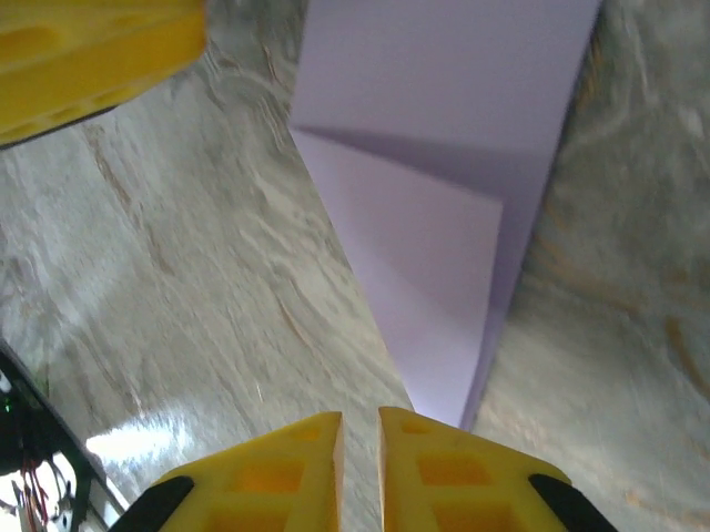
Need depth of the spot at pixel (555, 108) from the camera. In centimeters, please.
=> 11.7 cm
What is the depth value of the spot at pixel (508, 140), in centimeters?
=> 12.5 cm
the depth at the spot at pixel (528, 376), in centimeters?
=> 12.8 cm
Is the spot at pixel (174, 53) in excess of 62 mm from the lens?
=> Yes
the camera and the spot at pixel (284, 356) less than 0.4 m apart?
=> Yes
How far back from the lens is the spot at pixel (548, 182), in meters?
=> 0.120 m
